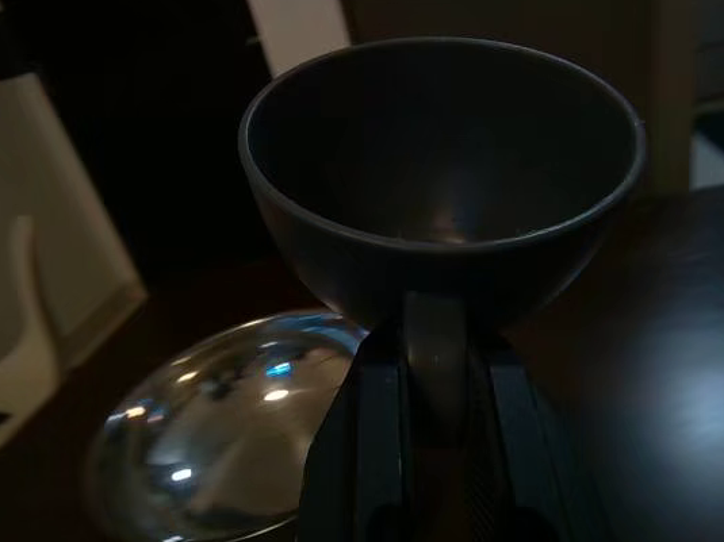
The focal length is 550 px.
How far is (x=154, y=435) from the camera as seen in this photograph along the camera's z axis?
1.047 feet

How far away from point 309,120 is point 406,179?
0.037m

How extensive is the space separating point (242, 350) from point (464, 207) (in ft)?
0.768

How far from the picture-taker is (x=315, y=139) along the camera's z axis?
0.148 metres

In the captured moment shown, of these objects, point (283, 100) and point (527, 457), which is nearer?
point (527, 457)

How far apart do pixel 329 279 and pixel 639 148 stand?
0.067 meters

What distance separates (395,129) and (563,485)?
114mm

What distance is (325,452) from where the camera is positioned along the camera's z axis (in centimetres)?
7.3

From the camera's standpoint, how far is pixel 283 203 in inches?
4.00

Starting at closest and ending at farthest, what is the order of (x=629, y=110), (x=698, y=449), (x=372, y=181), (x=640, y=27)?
(x=629, y=110) < (x=372, y=181) < (x=698, y=449) < (x=640, y=27)

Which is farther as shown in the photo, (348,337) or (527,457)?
(348,337)

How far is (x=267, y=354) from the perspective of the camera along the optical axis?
35.9 centimetres

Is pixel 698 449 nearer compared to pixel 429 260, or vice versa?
pixel 429 260

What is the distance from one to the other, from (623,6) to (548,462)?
3.229ft

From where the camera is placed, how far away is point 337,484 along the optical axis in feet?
0.225

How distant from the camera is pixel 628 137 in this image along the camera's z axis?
115 millimetres

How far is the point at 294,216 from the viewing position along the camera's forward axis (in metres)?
0.100

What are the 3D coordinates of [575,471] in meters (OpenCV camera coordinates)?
(0.028, 0.026, 0.071)

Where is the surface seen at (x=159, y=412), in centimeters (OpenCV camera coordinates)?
(-12.2, 8.5, 32.9)

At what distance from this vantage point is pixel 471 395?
0.085 m

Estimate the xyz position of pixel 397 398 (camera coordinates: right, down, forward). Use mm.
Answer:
(5, 18, 77)

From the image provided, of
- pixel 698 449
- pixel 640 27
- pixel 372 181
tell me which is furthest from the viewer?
pixel 640 27
